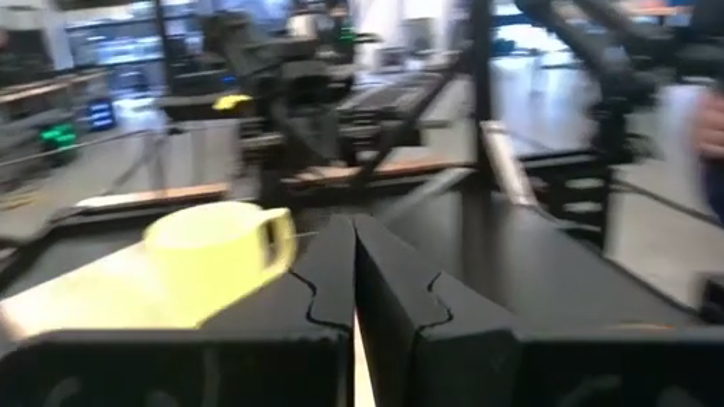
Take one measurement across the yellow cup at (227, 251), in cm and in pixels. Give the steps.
Physical size ≈ 12.5 cm
Edges: (159, 279), (293, 226)
Apparent size = sqrt((293 - 159)^2 + (279 - 226)^2) = 144 px
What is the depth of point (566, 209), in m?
0.816
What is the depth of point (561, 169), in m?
0.801
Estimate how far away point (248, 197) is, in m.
0.776
